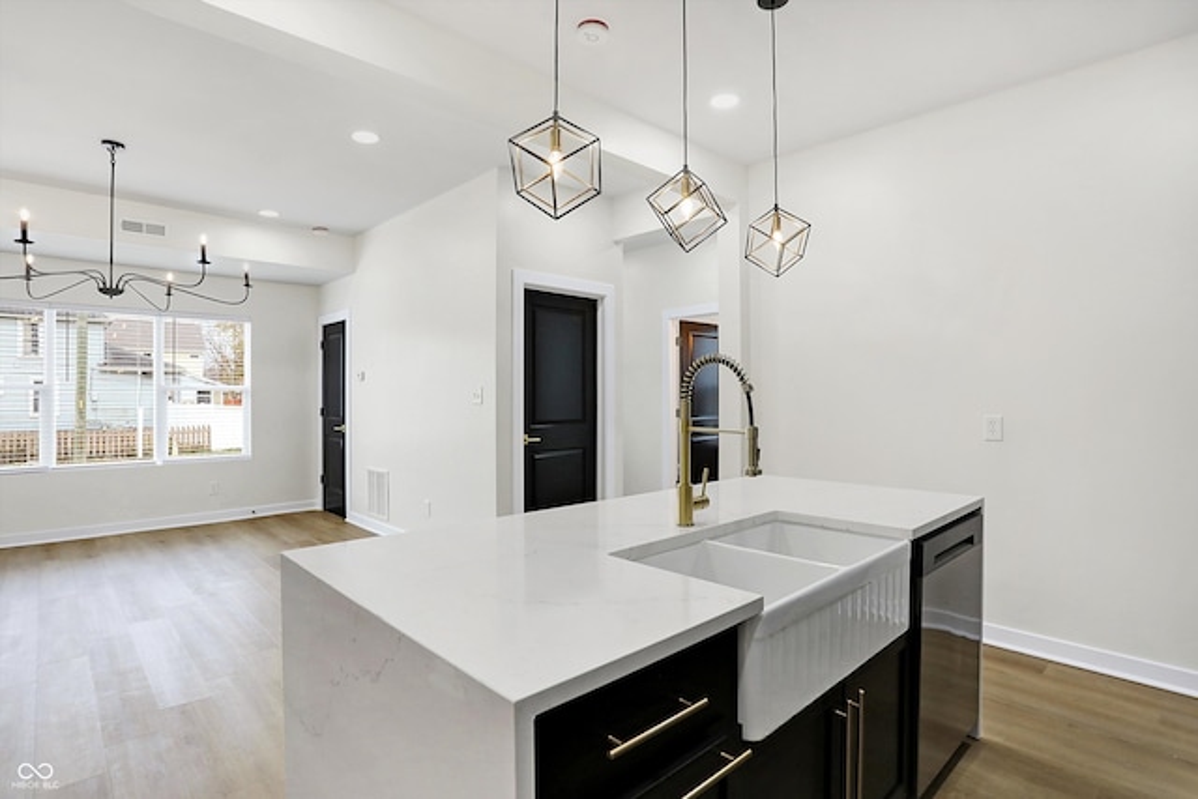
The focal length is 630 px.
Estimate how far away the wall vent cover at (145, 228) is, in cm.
493.0
